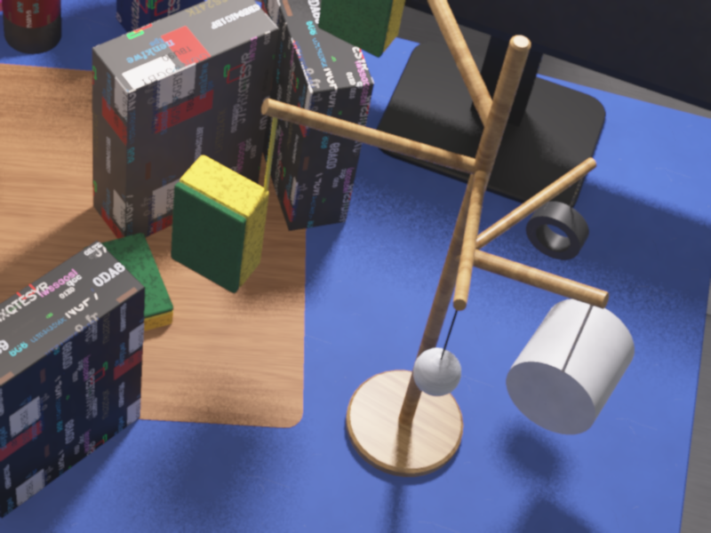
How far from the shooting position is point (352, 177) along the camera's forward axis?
5.112 feet

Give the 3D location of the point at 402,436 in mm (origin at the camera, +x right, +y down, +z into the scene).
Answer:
(42, 154, 1470)

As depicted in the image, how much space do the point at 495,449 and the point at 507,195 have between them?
293 mm

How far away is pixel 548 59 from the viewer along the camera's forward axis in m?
3.069

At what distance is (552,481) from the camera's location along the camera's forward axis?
58.24 inches

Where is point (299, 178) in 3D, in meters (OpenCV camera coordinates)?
(-0.052, -0.083, 1.535)

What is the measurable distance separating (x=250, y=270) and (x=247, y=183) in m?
0.084

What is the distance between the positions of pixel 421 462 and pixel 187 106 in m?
0.382

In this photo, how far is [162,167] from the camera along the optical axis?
4.925 feet

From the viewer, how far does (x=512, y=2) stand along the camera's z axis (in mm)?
1565

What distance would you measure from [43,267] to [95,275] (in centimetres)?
26.3

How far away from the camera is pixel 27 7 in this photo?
163.7 centimetres

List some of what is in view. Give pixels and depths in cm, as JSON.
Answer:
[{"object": "sponge", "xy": [218, 224], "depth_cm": 117.8}]

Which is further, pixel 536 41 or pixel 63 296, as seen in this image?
pixel 536 41

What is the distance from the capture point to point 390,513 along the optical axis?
1440 millimetres

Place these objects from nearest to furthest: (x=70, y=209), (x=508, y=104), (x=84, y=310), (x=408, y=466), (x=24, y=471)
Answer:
(x=508, y=104)
(x=84, y=310)
(x=24, y=471)
(x=408, y=466)
(x=70, y=209)

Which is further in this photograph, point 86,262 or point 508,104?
point 86,262

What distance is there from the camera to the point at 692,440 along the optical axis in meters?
2.621
